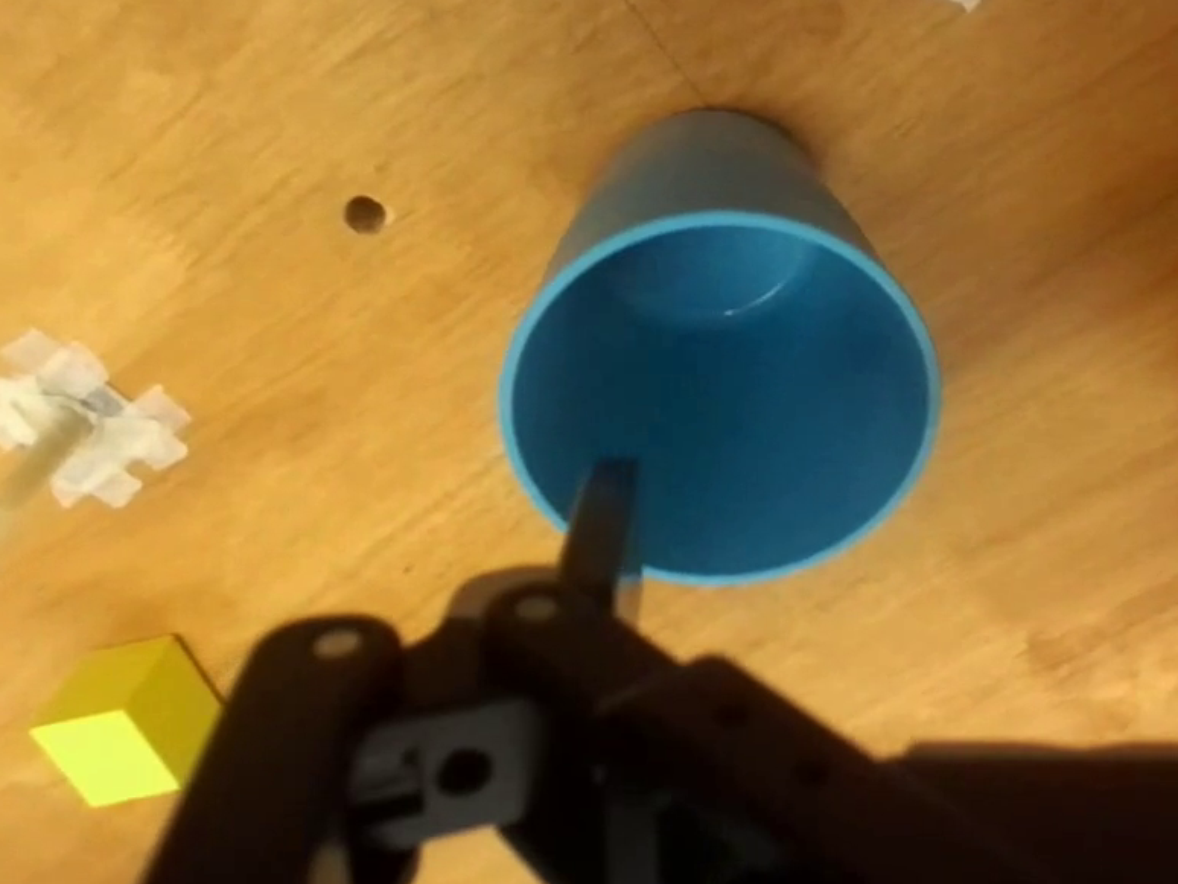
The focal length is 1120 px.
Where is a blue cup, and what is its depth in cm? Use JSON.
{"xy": [725, 359], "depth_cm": 26.7}
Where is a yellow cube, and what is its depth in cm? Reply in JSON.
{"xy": [122, 729], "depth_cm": 30.8}
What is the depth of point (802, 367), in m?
0.251
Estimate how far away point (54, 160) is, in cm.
25.3
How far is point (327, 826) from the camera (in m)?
0.085
